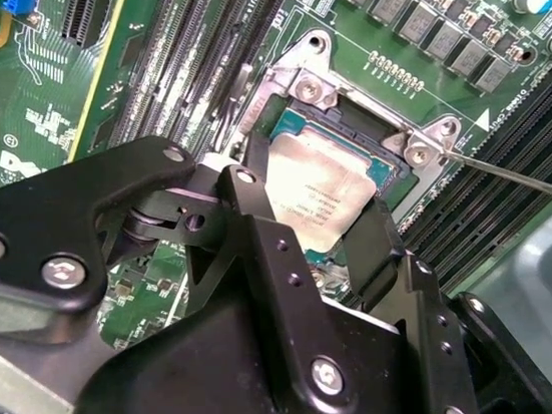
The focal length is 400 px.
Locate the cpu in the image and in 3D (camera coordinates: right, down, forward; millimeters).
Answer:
(321, 187), at (17, -7, 151)

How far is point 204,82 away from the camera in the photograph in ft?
0.45

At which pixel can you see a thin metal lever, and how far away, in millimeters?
(526, 178), 111 millimeters

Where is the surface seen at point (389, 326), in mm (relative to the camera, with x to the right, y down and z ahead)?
(28, 29, 96)

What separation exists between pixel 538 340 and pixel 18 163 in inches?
8.37

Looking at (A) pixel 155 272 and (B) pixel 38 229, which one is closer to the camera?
(B) pixel 38 229

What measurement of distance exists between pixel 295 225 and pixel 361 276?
3.5cm

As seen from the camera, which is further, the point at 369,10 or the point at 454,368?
the point at 369,10

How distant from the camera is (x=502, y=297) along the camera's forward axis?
0.17 metres

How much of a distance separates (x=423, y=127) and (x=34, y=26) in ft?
0.45

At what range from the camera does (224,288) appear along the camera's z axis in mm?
94

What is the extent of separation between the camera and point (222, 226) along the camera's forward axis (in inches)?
4.39

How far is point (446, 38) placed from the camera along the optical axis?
122mm

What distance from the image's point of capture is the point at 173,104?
0.14m

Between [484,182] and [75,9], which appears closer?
[75,9]

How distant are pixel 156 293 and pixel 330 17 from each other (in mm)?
144

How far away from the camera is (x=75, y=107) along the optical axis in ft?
0.48

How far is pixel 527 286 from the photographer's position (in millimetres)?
160

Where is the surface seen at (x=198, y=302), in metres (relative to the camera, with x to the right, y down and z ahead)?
(-0.019, 0.024, 0.101)
